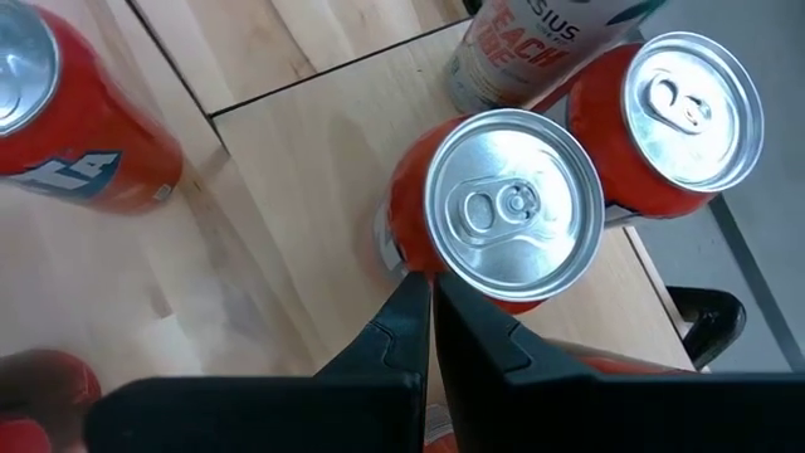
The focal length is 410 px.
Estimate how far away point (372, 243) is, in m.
0.226
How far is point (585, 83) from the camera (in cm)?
14.1
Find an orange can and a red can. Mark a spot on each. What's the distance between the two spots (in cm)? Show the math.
Orange can: pixel (491, 215), depth ≈ 11.2 cm
Red can: pixel (667, 112), depth ≈ 12.8 cm
Offset across the image ≈ 6.8 cm
Depth offset = 12.8 - 11.2 = 1.6 cm
Straight-line distance = √(offset across the image² + depth offset²) = √(6.8² + 1.6²) = 7.0 cm
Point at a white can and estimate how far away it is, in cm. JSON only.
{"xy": [532, 39], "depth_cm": 16.6}
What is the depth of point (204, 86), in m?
0.263
